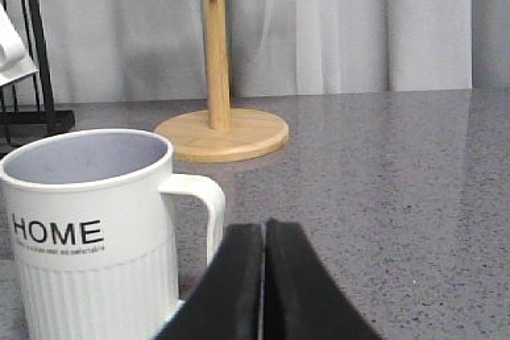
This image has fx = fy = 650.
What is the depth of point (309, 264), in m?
0.096
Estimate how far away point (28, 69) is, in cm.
59.7
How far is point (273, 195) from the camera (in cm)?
49.7
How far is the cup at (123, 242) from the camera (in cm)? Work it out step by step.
Real size ≈ 9.3 cm
Opposite edges: (18, 263), (222, 223)
Size in the image = sqrt((222 - 18)^2 + (263 - 223)^2) = 208 px
Distance = focal length * real size / size in the image = 650 * 9.3 / 208 = 29.1 cm
